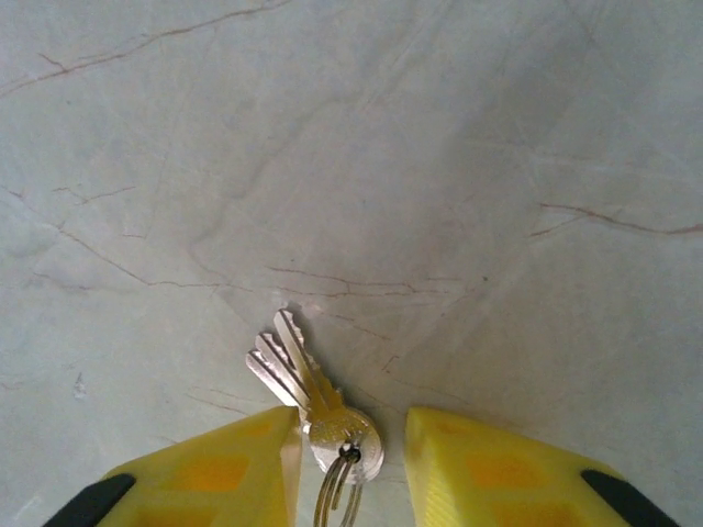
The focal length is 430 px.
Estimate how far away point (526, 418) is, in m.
0.081
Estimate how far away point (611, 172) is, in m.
0.064
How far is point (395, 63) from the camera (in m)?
0.070
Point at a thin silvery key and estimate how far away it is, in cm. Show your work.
Position in the image: (337, 428)
Endpoints: (277, 335), (360, 484)
Apparent size = √((360 − 277)² + (484 − 335)²) = 171 px
True size ≈ 4.0 cm
Distance from the camera = focal length × true size ÷ apparent size = 430 × 4.0 ÷ 171 = 10.1 cm
